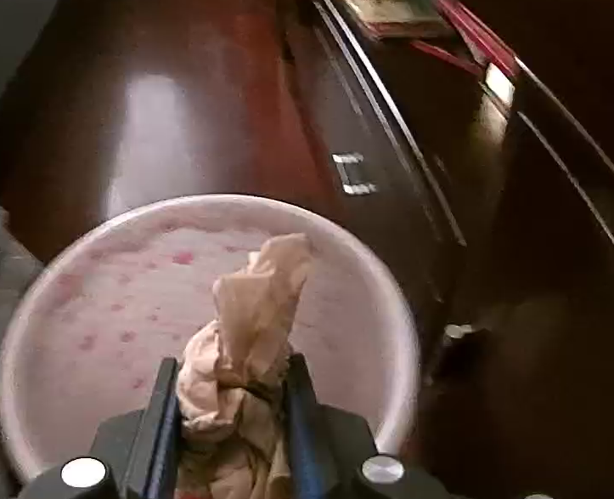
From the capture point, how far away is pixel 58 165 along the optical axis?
1.078 m

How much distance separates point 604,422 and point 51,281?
309 millimetres

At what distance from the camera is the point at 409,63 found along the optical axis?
1.940 ft

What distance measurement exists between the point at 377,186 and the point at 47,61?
1.312 m

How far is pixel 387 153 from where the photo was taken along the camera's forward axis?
0.539 metres

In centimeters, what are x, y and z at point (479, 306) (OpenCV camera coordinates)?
(12.5, 4.1, 36.3)

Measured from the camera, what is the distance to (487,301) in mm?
347

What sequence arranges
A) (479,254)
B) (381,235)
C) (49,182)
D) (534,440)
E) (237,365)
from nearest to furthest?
(237,365)
(534,440)
(479,254)
(381,235)
(49,182)

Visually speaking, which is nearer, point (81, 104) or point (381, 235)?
point (381, 235)

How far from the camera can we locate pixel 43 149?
44.06 inches

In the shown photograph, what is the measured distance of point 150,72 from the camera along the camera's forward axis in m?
1.353

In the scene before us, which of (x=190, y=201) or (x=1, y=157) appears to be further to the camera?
(x=1, y=157)

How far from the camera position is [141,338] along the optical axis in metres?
0.374

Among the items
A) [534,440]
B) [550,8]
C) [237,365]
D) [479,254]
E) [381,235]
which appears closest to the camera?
[237,365]

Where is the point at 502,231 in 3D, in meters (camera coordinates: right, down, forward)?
(0.123, -0.011, 0.312)

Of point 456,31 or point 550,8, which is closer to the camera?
point 550,8

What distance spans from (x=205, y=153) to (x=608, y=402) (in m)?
1.004

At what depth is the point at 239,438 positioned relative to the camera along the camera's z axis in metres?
0.099

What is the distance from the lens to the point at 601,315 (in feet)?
0.705

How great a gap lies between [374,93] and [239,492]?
1.710 ft

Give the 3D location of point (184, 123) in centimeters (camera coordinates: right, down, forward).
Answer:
(-28.4, -29.7, 118.1)

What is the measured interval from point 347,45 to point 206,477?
630 mm

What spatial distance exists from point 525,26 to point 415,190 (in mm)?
237
